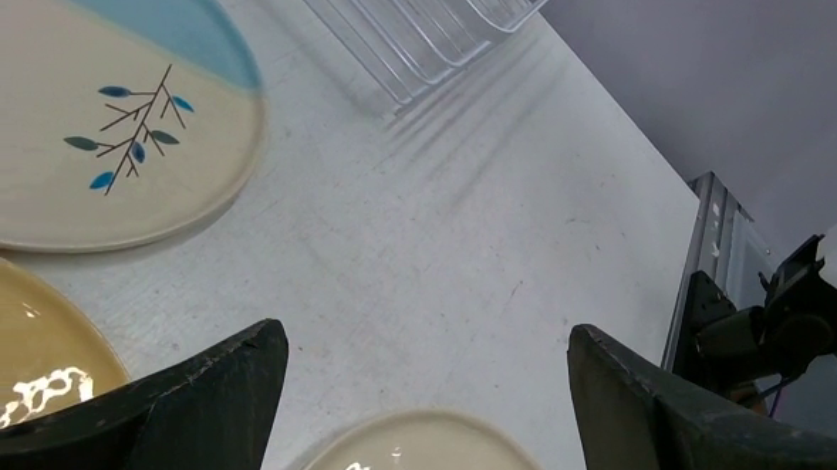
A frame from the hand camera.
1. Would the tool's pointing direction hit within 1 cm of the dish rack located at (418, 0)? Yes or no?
no
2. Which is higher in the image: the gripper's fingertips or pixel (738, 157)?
pixel (738, 157)
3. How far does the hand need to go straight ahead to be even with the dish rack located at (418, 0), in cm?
roughly 26.7 cm
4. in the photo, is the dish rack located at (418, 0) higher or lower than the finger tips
higher
